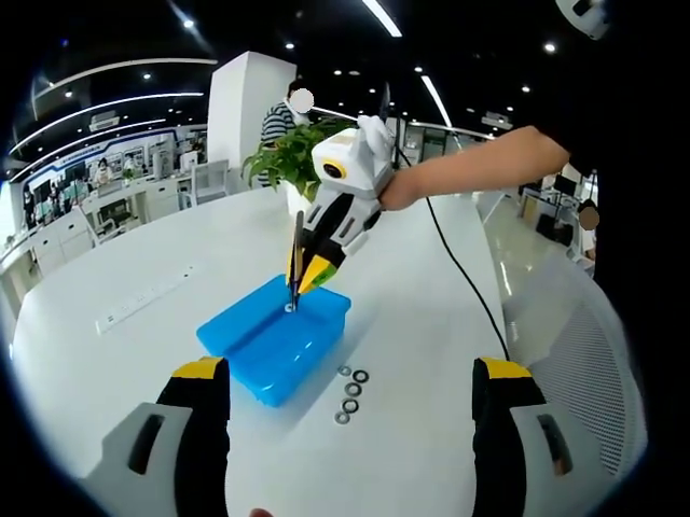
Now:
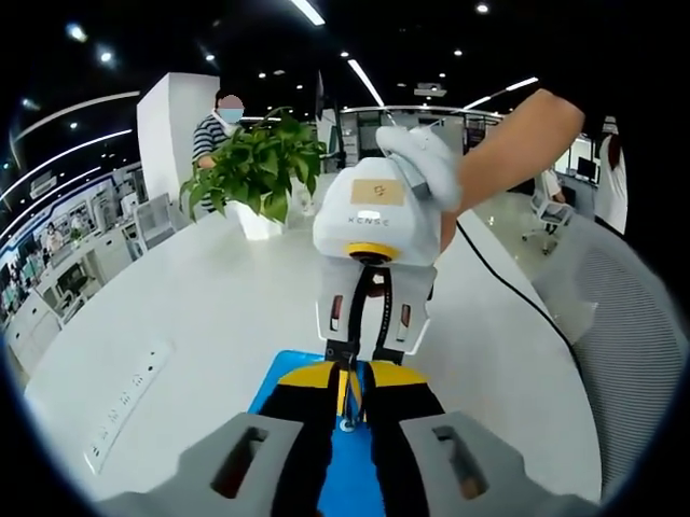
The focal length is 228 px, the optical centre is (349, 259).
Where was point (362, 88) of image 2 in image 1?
[433, 106]
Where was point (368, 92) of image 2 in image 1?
[437, 110]
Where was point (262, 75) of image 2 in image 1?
[338, 73]
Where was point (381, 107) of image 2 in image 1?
[448, 127]
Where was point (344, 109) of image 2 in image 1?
[412, 121]
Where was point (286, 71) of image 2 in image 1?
[361, 73]
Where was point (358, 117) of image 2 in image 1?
[425, 133]
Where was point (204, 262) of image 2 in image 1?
[249, 222]
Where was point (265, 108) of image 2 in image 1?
[337, 103]
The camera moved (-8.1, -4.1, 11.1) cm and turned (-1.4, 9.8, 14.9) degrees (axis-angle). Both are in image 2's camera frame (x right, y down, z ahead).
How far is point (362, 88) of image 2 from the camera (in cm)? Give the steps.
In image 1: (433, 106)
Lens distortion: too large to triangulate
Depth by eye: about 421.2 cm
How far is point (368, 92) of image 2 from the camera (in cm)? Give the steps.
In image 1: (437, 110)
Lens distortion: too large to triangulate
Depth by eye: about 440.0 cm
